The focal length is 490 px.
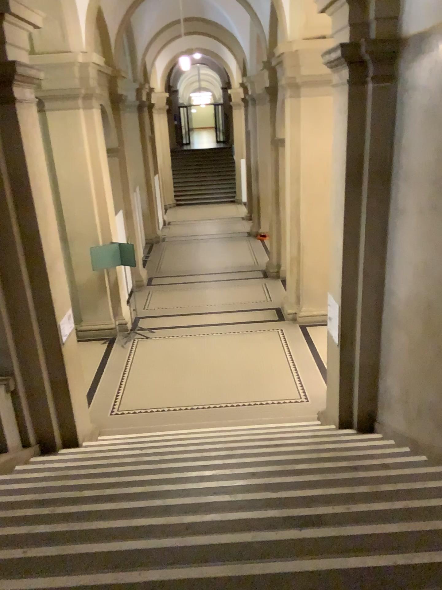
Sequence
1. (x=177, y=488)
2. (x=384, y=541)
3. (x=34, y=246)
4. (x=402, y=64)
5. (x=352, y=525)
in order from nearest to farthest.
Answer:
(x=384, y=541), (x=352, y=525), (x=177, y=488), (x=402, y=64), (x=34, y=246)

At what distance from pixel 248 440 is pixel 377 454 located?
4.38 ft

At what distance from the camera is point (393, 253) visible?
167 inches

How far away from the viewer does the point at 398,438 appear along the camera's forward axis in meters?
4.27

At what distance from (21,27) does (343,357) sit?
4279mm

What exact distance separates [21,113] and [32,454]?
11.1 ft

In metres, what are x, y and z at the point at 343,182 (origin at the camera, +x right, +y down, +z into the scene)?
(1.14, -0.98, 4.51)

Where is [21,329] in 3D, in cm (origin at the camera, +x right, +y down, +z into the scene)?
(-192, 40, 471)

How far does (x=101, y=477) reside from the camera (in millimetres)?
3752

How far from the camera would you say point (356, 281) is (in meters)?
4.66

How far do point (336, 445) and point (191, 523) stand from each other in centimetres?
211

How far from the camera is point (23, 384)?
478 centimetres

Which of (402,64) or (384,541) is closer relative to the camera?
(384,541)

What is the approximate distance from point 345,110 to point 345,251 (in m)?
1.27

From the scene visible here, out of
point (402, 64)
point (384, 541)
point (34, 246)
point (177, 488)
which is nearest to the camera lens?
point (384, 541)

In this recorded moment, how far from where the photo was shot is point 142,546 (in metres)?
2.32

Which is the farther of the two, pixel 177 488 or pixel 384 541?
pixel 177 488

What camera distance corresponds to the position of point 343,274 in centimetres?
468

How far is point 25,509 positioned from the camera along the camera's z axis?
3.09 metres

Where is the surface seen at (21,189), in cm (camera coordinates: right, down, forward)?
(-184, -92, 451)

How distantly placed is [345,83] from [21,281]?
347 centimetres

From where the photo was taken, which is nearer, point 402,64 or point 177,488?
point 177,488

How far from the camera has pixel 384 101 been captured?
4.05 meters
